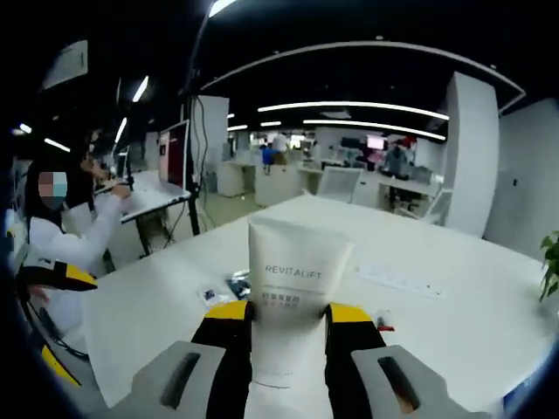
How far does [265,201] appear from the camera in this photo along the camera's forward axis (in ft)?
10.13

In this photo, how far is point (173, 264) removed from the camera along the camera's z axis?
400 mm

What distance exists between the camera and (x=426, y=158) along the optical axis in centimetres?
411.7

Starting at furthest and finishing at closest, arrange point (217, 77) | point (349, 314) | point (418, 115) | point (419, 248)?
point (418, 115), point (217, 77), point (419, 248), point (349, 314)

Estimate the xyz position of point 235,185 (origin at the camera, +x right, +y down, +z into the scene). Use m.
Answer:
(-1.170, -0.693, 3.742)

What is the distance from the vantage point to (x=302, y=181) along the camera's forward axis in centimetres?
269.6

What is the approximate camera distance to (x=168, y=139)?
1.875ft

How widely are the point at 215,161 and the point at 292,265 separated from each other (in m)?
4.21

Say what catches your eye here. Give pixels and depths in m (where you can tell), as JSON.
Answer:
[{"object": "seated person", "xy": [66, 244]}, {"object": "white tube marked REVITALIFT", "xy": [294, 293], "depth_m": 0.096}]

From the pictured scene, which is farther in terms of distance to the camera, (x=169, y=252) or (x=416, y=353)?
(x=169, y=252)

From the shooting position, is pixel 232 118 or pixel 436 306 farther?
pixel 232 118

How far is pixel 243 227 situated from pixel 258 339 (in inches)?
22.26

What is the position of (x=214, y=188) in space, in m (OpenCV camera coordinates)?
(-1.741, -0.669, 3.927)

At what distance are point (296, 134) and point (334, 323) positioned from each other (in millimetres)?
5872

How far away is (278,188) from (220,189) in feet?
5.18

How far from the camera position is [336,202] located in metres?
1.02

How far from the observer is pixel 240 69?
2.60 m

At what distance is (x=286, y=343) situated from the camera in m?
0.10
